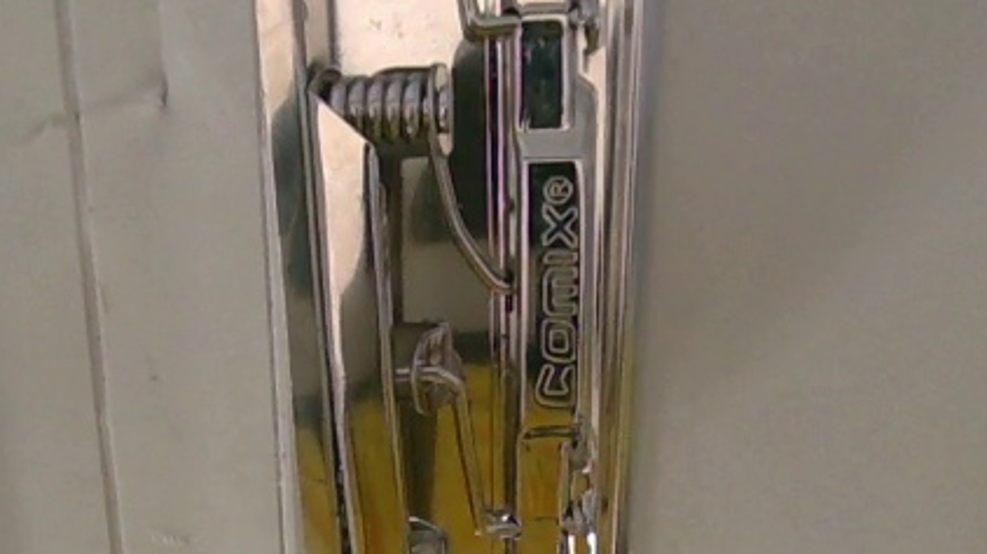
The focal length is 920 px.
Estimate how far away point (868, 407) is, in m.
0.094
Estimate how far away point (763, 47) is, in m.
0.086
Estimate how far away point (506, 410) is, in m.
0.087
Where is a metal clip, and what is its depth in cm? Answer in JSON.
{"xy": [454, 125], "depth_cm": 8.0}
